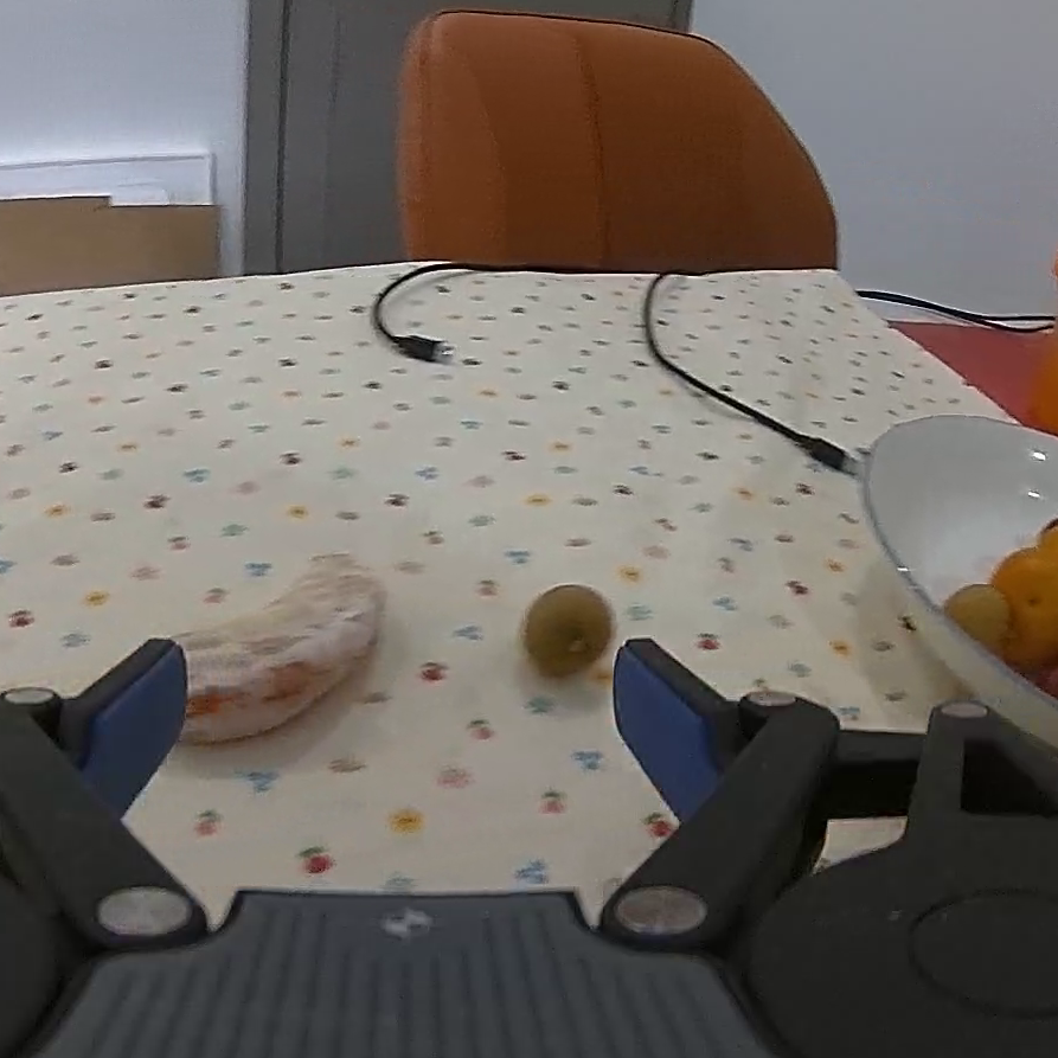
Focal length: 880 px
If a hand at the photo's centre retreats from the white plate at pixel (956, 491), does it go left or right?
Left
Setting something down next to the orange at pixel (1049, 597) but not between the small fruit at pixel (568, 624) and the orange at pixel (1049, 597), which side of the orange at pixel (1049, 597) should it go, right or left?
Right
Suppose the orange at pixel (1049, 597) and the small fruit at pixel (568, 624) swapped positions. From the camera's view, which side of the small fruit at pixel (568, 624) would the orange at pixel (1049, 597) sit on, right or left?
Left
